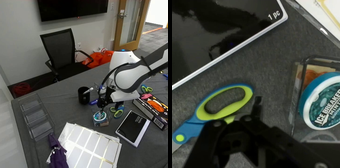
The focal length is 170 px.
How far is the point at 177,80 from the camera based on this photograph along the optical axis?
0.720 ft

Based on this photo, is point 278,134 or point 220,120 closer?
point 278,134

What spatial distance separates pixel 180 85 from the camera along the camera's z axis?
222mm

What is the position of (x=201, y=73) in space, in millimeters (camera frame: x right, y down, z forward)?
(-70, -14, 234)

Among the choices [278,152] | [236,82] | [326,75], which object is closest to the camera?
[278,152]

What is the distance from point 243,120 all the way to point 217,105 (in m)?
0.14

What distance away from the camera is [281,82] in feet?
0.79

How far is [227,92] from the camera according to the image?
0.24 meters

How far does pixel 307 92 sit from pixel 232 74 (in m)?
0.10

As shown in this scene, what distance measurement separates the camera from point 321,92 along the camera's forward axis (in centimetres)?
18.4

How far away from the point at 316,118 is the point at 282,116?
0.198ft

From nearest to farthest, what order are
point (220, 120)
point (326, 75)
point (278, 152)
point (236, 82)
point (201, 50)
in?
point (278, 152), point (220, 120), point (326, 75), point (201, 50), point (236, 82)

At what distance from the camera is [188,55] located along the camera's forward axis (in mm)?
215

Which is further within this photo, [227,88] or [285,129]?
[285,129]

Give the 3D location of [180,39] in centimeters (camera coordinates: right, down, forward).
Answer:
(-8.6, -5.1, 21.2)

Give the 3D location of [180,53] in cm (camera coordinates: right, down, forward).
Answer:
(-8.7, -3.6, 21.5)

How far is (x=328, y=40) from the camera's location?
229 mm

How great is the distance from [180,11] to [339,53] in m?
0.21

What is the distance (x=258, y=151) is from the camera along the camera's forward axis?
0.10 metres

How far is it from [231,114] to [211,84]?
1.96 inches

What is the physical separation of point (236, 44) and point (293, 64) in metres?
0.08

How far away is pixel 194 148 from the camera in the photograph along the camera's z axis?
0.303 feet

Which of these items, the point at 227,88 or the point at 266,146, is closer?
the point at 266,146
